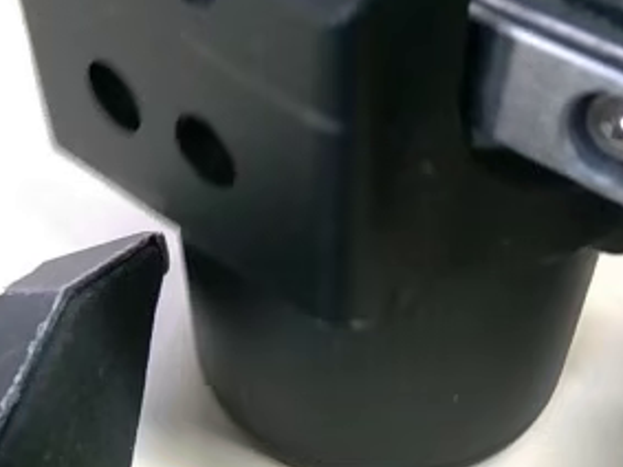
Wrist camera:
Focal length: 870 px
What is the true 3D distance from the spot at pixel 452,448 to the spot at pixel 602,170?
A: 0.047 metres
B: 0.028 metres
A
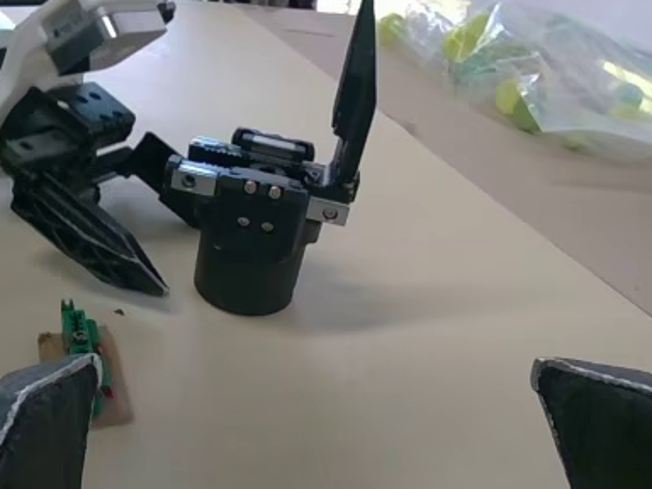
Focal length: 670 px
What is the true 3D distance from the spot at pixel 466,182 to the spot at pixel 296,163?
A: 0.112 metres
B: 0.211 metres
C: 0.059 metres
B
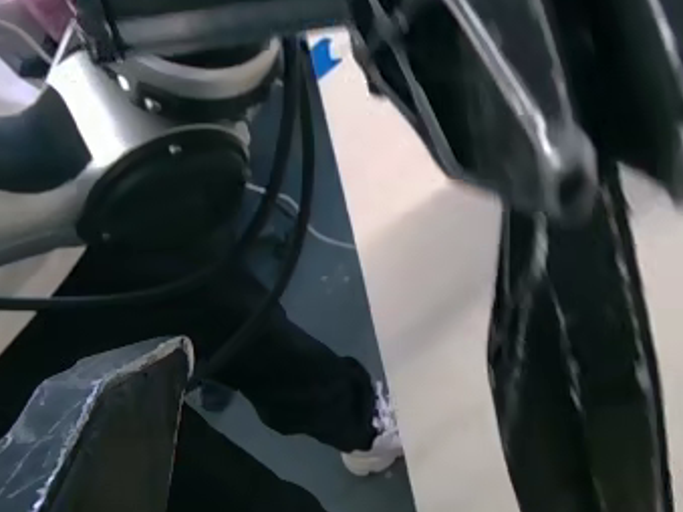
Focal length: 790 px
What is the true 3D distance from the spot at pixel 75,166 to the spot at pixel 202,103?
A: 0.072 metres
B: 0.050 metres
B
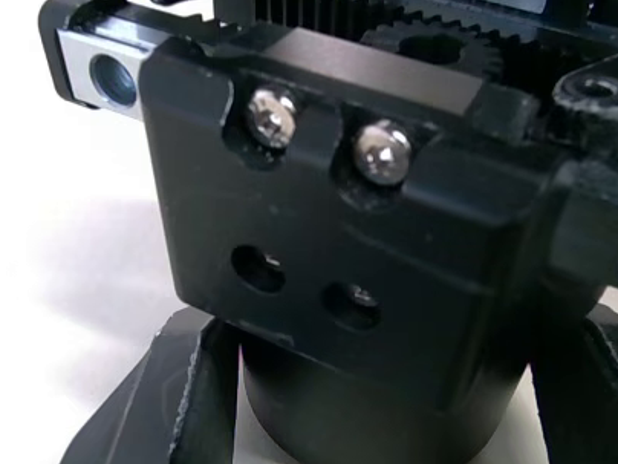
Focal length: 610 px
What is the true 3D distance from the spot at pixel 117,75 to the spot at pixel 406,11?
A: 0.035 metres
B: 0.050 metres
A
